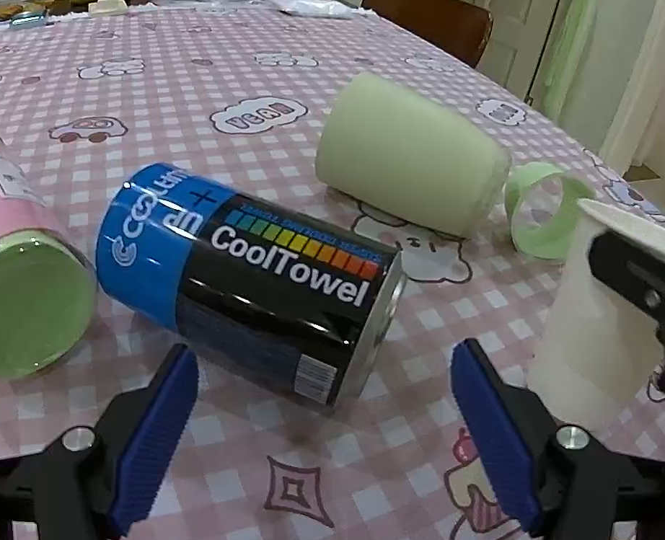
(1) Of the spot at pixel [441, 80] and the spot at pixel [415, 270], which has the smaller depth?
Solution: the spot at pixel [415, 270]
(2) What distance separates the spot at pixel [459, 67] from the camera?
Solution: approx. 59.8 centimetres
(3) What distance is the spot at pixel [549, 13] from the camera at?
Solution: approx. 177.4 centimetres
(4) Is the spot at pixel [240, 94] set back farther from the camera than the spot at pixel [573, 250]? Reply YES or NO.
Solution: YES
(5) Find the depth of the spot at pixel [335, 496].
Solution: approx. 15.0 centimetres
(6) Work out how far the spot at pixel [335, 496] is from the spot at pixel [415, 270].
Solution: approx. 13.7 centimetres
